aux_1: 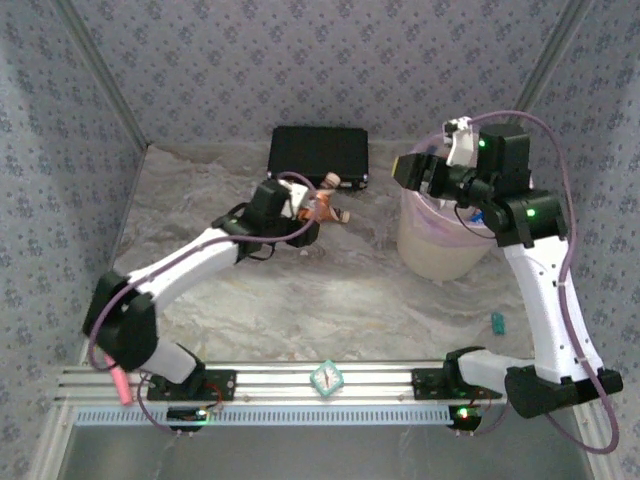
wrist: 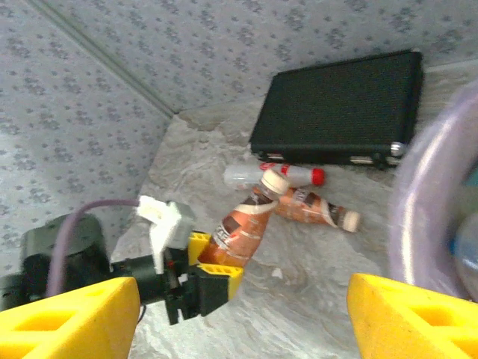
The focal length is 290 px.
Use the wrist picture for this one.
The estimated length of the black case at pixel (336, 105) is 296 millimetres.
